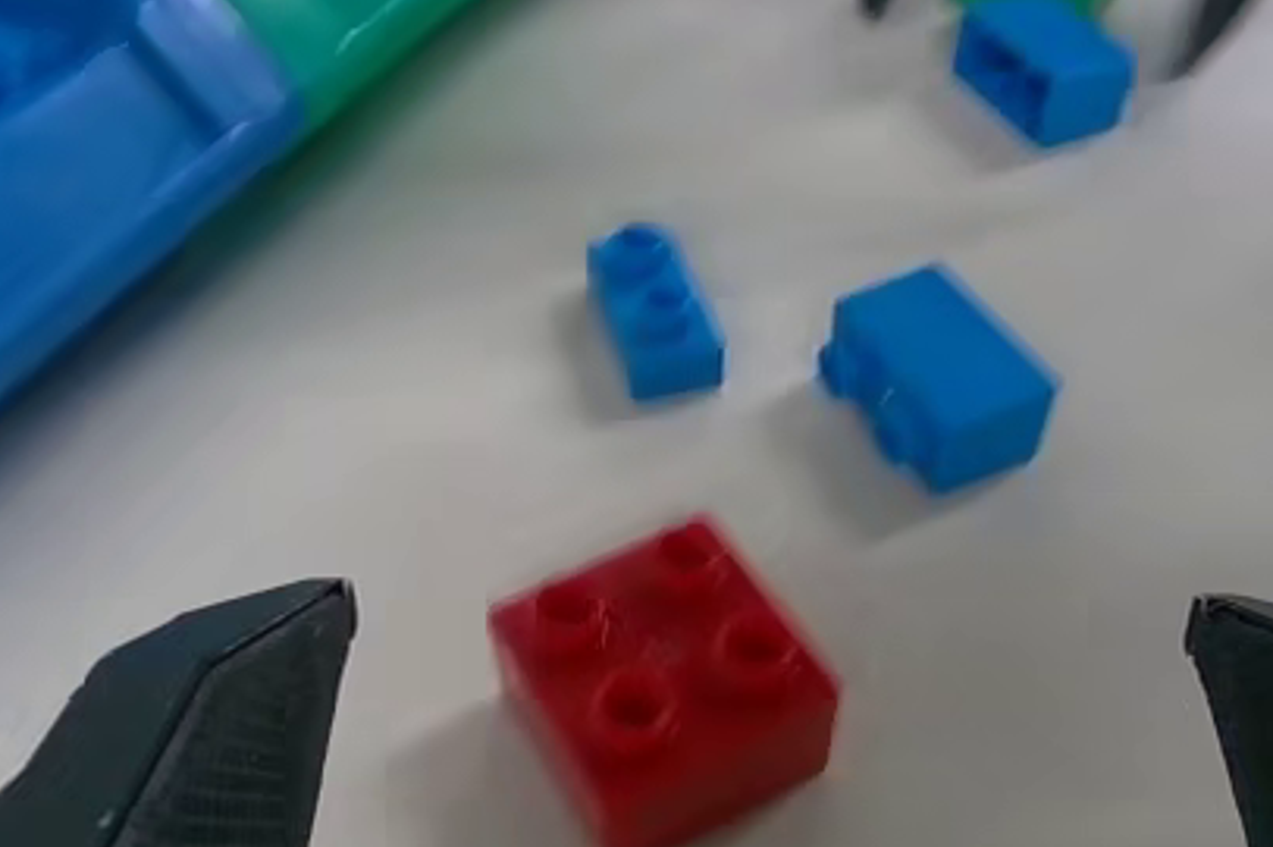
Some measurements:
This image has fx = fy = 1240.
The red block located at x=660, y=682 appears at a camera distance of 0.14 meters.
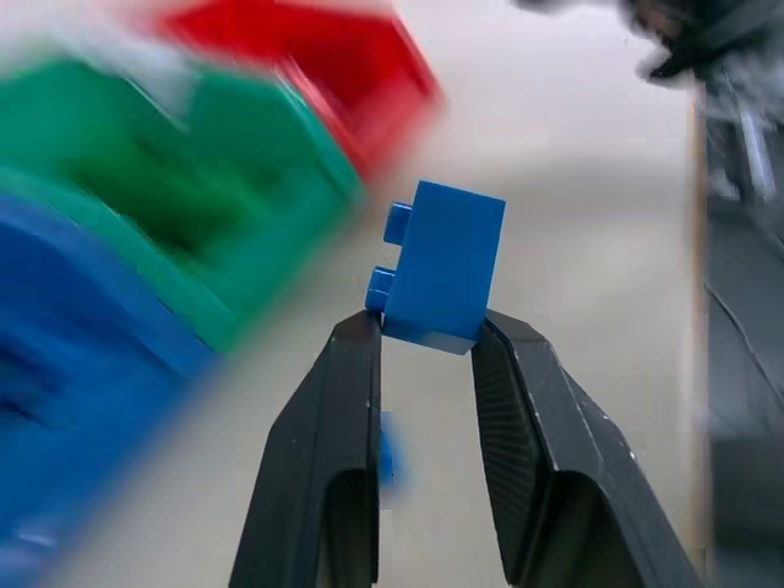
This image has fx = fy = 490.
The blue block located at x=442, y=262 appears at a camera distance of 0.10 meters.
